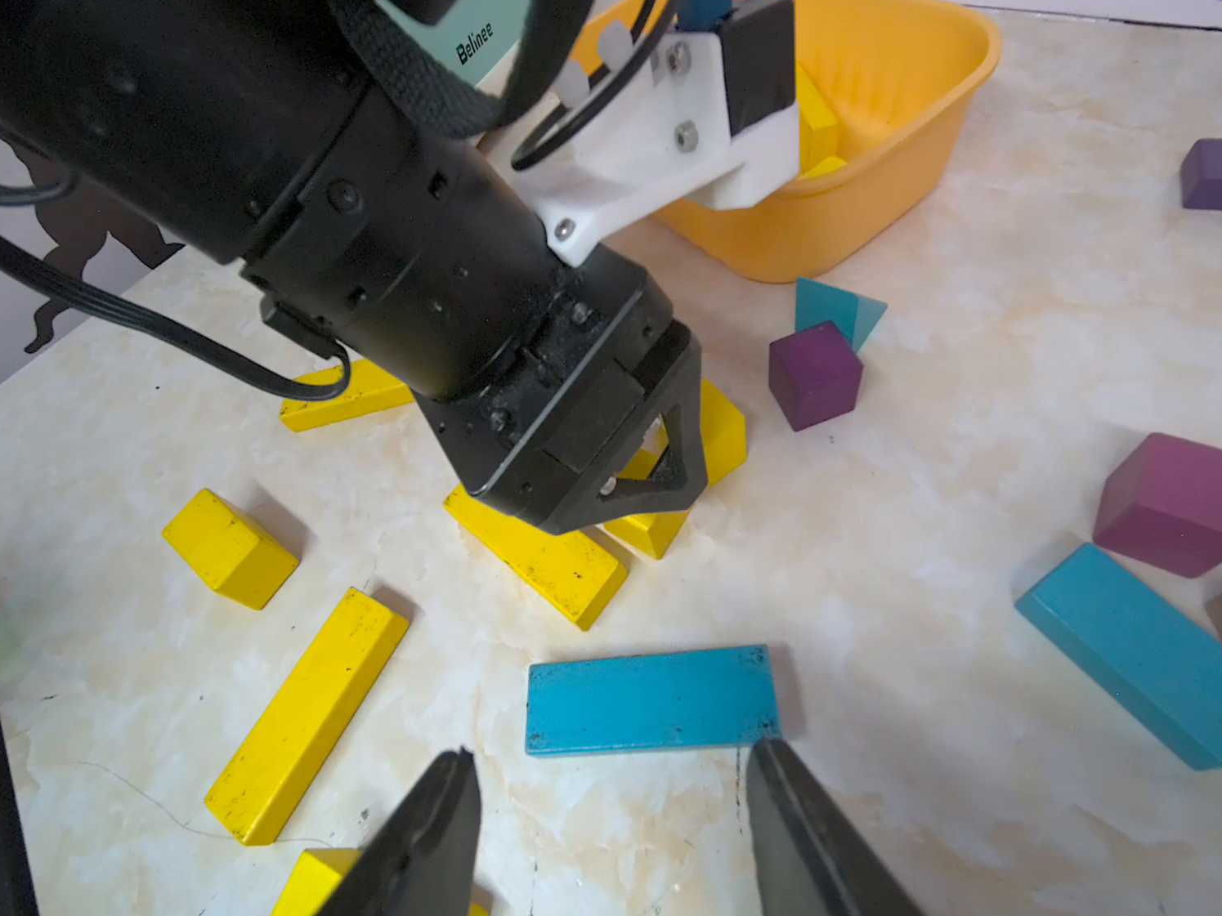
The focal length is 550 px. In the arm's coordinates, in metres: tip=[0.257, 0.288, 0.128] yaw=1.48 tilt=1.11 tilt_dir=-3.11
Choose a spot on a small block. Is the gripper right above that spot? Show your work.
Small block: at (700, 696)
Where the gripper would land: (691, 835)
Offset right in the picture ≈ 0.008 m
Offset up in the picture ≈ 0.038 m
Picture right, in the arm's axes = (cos(yaw), sin(yaw)) = (cos(1.48), sin(1.48)) = (0.091, 0.996)
Picture up, in the arm's axes = (-sin(yaw), cos(yaw)) = (-0.996, 0.091)
Move = offset right × picture right + offset up × picture up = 0.008 × (0.091, 0.996) + 0.038 × (-0.996, 0.091) = (-0.037, 0.011) m
Target = tip + move = (0.257, 0.288) + (-0.037, 0.011) = (0.220, 0.299) m
Length of the move = √((-0.037)² + 0.011²) = 0.039 m
Lined up (within 0.02 m)? 0.039 ≥ 0.02, so no
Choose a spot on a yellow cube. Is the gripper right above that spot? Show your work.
Yellow cube: at (236, 556)
Where the gripper would land: (691, 835)
Offset right in the picture ≈ -0.201 m
Offset up in the picture ≈ 0.101 m
Picture right, in the arm's axes = (cos(yaw), sin(yaw)) = (cos(1.48), sin(1.48)) = (0.091, 0.996)
Picture up, in the arm's axes = (-sin(yaw), cos(yaw)) = (-0.996, 0.091)
Move = offset right × picture right + offset up × picture up = -0.201 × (0.091, 0.996) + 0.101 × (-0.996, 0.091) = (-0.119, -0.191) m
Target = tip + move = (0.257, 0.288) + (-0.119, -0.191) = (0.138, 0.097) m
Length of the move = √((-0.119)² + (-0.191)²) = 0.225 m
Lined up (within 0.02 m)? 0.225 ≥ 0.02, so no
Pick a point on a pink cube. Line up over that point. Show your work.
Pink cube: at (1179, 516)
Where the gripper would land: (691, 835)
Offset right in the picture ≈ 0.165 m
Offset up in the picture ≈ 0.078 m
Picture right, in the arm's axes = (cos(yaw), sin(yaw)) = (cos(1.48), sin(1.48)) = (0.091, 0.996)
Picture up, in the arm's axes = (-sin(yaw), cos(yaw)) = (-0.996, 0.091)
Move = offset right × picture right + offset up × picture up = 0.165 × (0.091, 0.996) + 0.078 × (-0.996, 0.091) = (-0.063, 0.171) m
Target = tip + move = (0.257, 0.288) + (-0.063, 0.171) = (0.194, 0.459) m
Length of the move = √((-0.063)² + 0.171²) = 0.182 m
Lined up before moving (within 0.02 m)? 0.182 ≥ 0.02, so no
